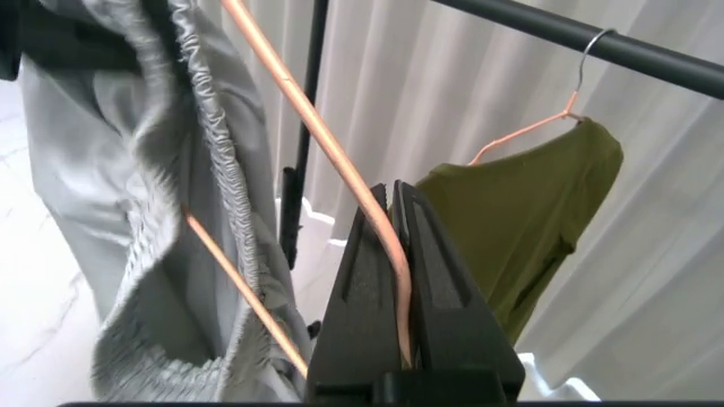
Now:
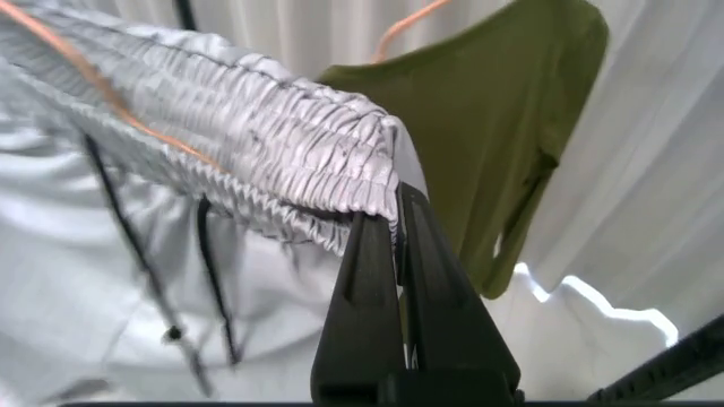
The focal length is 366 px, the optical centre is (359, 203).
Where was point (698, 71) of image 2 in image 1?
[716, 213]
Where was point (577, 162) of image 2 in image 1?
[597, 268]
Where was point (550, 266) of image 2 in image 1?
[555, 363]
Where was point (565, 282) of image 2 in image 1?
[568, 382]
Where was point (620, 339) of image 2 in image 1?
out of view
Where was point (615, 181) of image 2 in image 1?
[631, 294]
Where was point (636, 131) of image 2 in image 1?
[655, 253]
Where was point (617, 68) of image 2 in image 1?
[644, 194]
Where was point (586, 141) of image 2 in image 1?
[608, 251]
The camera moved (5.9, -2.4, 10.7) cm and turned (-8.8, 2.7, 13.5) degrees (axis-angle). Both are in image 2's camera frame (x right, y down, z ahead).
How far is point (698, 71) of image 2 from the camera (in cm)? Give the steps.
Same point in image 1: (716, 213)
Lens distortion: too large to triangulate
Depth ≈ 71.4 cm
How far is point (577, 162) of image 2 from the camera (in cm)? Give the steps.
Same point in image 1: (597, 268)
Lens distortion: small
Without the rotation = (597, 268) rotated by (8.8, -2.7, -13.5) degrees = (574, 157)
Disparity in y = 157 − 162 = -5 px, too small to triangulate
Depth ≈ 93.9 cm
